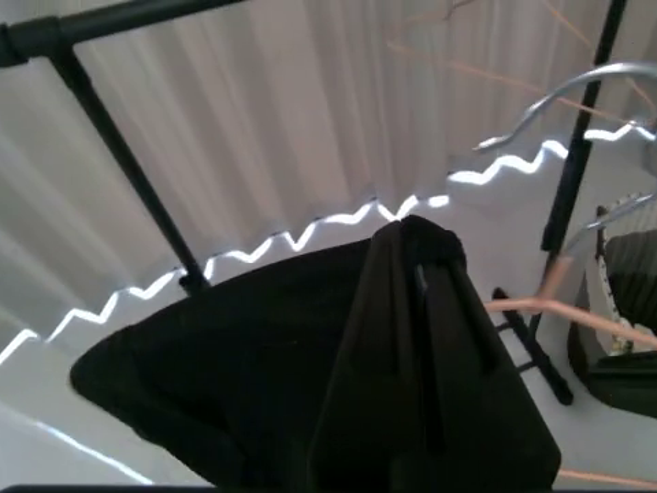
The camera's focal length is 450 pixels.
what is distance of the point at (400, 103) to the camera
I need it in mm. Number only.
1367
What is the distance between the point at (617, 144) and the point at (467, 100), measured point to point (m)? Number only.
0.805
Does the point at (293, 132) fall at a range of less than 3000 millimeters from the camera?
Yes
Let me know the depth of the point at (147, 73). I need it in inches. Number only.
42.6
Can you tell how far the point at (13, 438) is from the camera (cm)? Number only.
136.7
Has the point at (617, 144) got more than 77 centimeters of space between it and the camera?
Yes
